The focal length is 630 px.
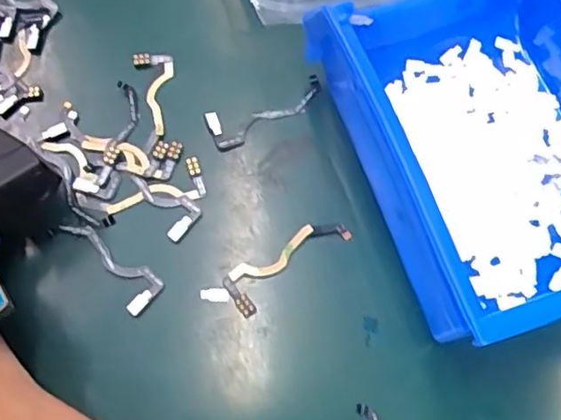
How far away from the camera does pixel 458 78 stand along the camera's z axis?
27.7 centimetres

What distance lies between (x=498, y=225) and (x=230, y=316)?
111mm

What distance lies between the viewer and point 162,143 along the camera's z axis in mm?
267

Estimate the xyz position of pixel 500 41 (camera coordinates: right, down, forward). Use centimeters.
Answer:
(9.5, -7.4, 28.0)

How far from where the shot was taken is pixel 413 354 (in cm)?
24.1

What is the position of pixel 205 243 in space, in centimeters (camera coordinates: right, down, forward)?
(-3.1, 1.4, 25.5)

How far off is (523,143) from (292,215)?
9.9cm

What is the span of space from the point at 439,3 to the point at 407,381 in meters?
0.150

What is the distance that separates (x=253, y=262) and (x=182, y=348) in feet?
0.142

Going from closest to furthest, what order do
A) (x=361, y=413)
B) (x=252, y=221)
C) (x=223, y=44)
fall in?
(x=361, y=413), (x=252, y=221), (x=223, y=44)

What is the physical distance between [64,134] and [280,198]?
99 millimetres

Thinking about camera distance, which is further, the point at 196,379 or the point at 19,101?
the point at 19,101

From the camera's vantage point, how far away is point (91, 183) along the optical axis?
26.2 centimetres

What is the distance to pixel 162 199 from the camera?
261 millimetres

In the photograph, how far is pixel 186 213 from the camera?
0.846 feet

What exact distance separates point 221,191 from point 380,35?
92 millimetres

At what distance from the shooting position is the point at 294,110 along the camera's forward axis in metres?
0.277

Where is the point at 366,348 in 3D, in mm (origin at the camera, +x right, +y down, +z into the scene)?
(32, 52, 242)

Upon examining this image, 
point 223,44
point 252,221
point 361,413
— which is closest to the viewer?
point 361,413

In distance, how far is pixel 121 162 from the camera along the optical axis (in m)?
0.265

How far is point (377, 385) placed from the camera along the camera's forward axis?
0.237 meters

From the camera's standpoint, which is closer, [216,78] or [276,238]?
[276,238]
